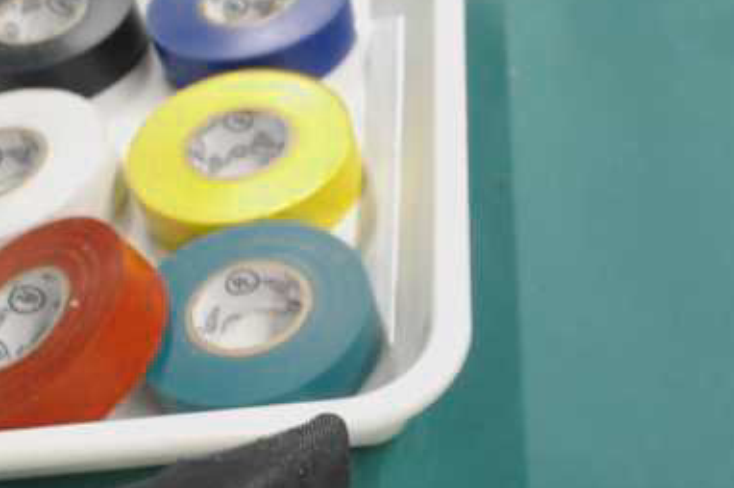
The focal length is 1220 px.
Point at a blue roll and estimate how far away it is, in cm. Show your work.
Pixel: (262, 4)
Edge pixels: (148, 21), (349, 7)
Span in the image = sqrt((349 - 148)**2 + (21 - 7)**2) = 201 px
True span ~ 7.4 cm
Depth = focal length * true span / span in the image = 1220 * 7.4 / 201 = 44.9 cm
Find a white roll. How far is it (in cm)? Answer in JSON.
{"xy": [22, 158], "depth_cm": 41.1}
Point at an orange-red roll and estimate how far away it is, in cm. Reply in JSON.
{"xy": [48, 335], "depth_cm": 33.3}
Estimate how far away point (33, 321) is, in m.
0.35
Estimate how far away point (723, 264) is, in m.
0.38
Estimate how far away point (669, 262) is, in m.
0.38
